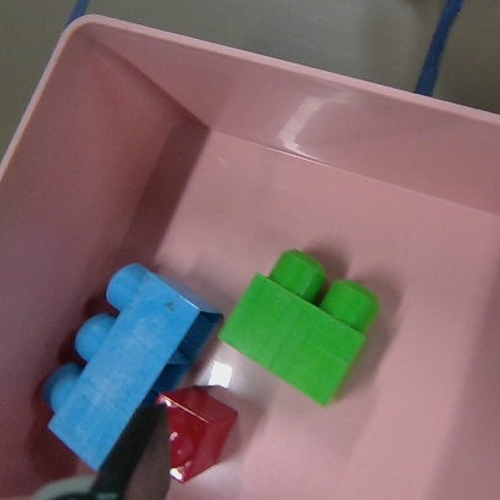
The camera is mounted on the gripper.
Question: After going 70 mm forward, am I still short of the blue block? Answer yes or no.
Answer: yes

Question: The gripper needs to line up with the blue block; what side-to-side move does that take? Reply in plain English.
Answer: Compared with the fingertips, the blue block sits off to the side by 92 mm to the left.

